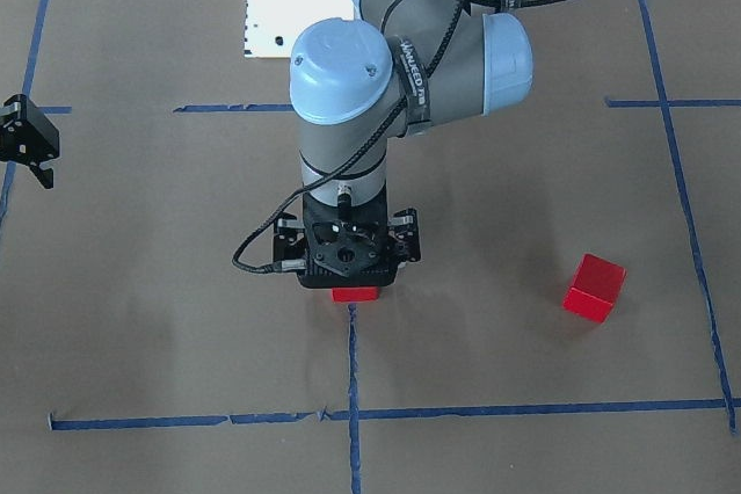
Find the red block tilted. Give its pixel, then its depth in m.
(593, 293), 0.849 m
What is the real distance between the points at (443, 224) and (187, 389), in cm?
34.2
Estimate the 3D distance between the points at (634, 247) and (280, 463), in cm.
47.2
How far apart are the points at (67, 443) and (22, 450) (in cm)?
4.5
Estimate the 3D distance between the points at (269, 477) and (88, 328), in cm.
25.8
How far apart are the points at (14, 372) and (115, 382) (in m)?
0.106
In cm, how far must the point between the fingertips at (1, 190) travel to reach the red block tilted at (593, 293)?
59.4
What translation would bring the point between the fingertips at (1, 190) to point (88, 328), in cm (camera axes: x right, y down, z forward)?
4.0, 13.1, 10.6
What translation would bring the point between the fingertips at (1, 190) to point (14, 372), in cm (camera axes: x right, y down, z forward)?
-3.1, 17.7, 8.7
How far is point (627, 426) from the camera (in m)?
0.844
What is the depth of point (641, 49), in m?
1.057
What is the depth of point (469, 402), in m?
0.847
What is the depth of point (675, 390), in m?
0.864
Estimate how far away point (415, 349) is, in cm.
87.0
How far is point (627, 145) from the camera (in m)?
0.995
